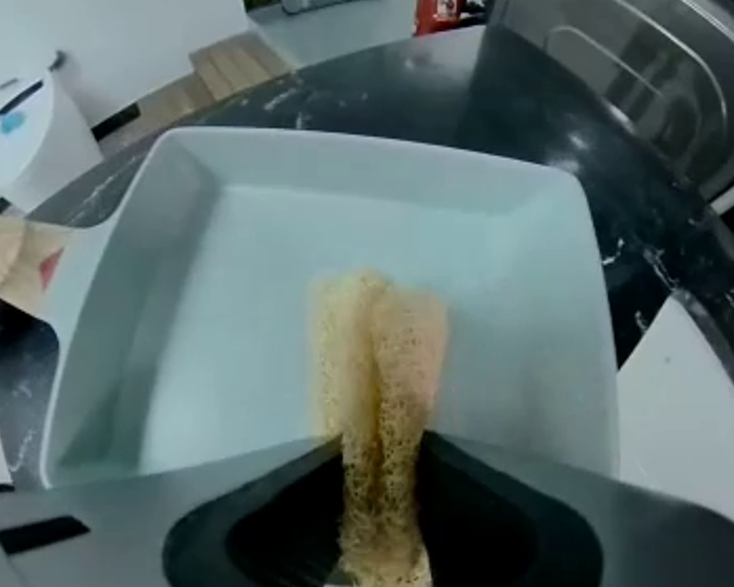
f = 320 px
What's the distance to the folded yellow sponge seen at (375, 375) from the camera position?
9.6 cm

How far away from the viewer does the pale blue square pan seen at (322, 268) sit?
14.5 cm

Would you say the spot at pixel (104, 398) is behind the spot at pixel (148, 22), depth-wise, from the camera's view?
No

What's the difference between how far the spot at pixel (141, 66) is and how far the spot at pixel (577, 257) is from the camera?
107.6 cm

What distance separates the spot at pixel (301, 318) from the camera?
13.7 cm

